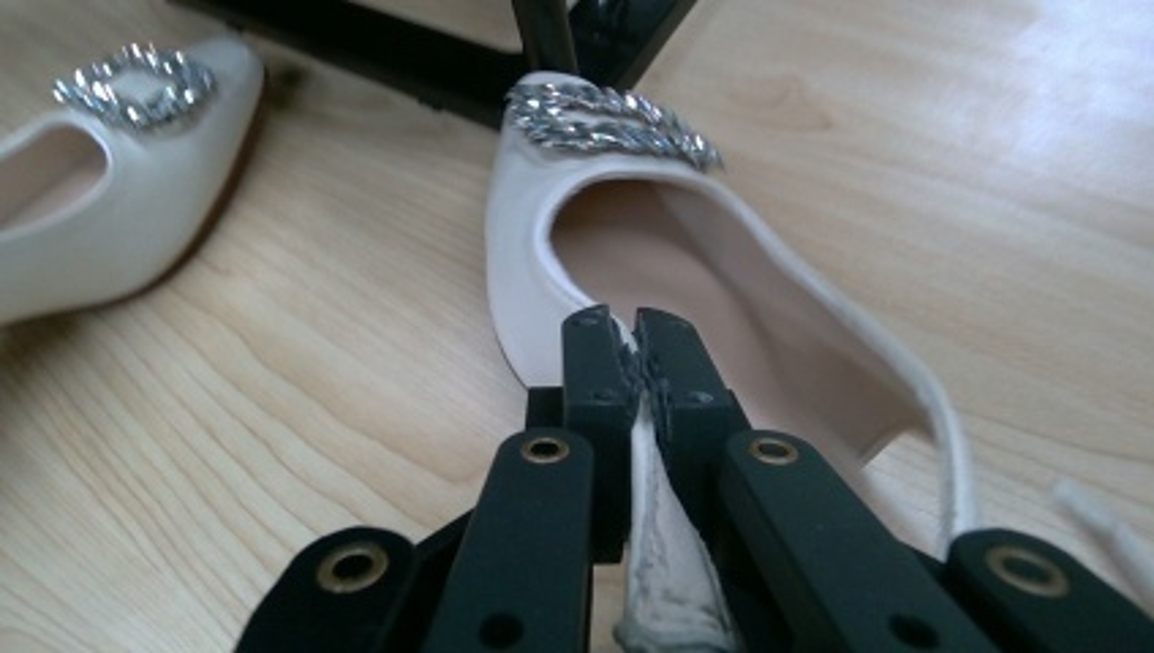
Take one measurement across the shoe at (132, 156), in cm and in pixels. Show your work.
Actual size ~ 9.7 cm
Edge pixels: (132, 47), (132, 292)
Apparent size = 292 - 47 = 245 px
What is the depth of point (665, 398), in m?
0.08
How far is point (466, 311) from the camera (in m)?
0.20
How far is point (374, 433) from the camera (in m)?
0.19
